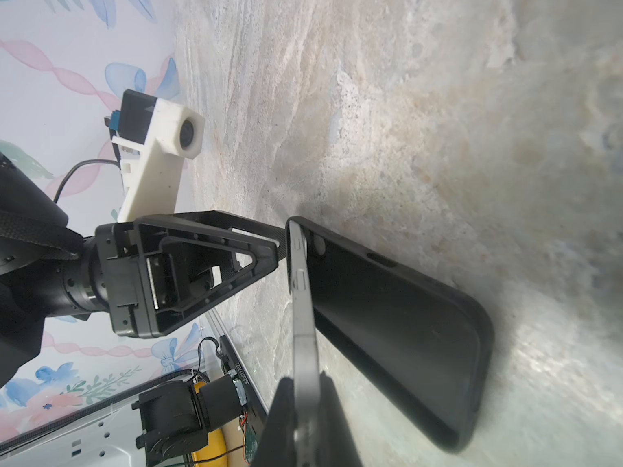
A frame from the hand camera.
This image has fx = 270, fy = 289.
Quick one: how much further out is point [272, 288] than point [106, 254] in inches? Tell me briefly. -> Around 5.1 in, I think.
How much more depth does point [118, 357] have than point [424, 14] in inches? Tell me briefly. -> 20.2 in more distance.
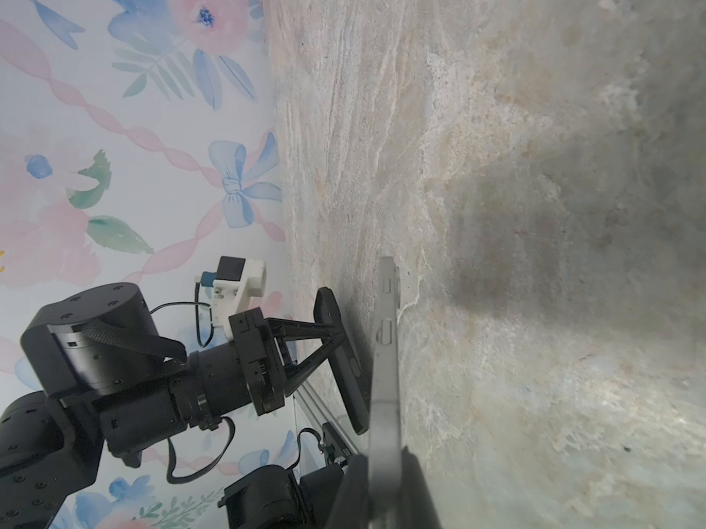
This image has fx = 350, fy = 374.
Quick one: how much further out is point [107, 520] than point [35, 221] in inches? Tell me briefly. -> Around 3.2 in, I think.
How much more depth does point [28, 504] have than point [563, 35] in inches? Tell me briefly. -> 4.4 in more distance.
